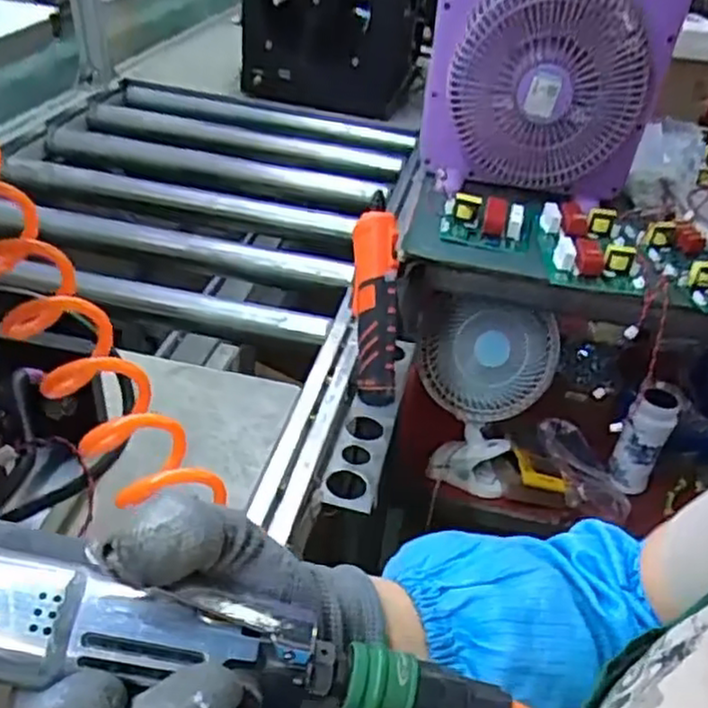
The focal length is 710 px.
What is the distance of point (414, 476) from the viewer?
1198 mm

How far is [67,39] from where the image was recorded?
146.0cm

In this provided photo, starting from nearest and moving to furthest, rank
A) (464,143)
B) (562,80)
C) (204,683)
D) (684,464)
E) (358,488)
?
1. (204,683)
2. (358,488)
3. (562,80)
4. (464,143)
5. (684,464)

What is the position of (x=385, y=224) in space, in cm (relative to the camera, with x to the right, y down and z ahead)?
(3.4, -12.1, 75.9)

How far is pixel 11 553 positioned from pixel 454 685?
160mm

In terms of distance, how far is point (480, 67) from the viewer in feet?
3.304

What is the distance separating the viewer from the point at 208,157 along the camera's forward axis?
121.7 centimetres

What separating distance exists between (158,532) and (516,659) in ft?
0.533

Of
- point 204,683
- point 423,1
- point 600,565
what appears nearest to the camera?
point 204,683

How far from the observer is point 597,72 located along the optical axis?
1.000 metres

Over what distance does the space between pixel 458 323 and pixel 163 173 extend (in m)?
0.559

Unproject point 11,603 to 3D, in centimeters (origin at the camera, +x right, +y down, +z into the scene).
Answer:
(-10.5, 7.8, 21.0)

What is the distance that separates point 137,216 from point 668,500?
3.219 feet

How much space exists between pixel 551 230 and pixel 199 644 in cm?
89.2

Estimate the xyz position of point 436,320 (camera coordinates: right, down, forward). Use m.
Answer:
(0.120, -0.036, 1.042)

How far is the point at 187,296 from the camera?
34.41 inches

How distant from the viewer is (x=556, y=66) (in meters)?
0.986

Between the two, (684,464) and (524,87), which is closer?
(524,87)

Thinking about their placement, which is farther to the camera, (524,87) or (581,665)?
(524,87)

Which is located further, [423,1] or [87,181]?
[423,1]

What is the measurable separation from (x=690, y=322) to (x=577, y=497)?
1.115 ft

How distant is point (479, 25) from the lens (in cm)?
97.7

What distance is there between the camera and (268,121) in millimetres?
1445
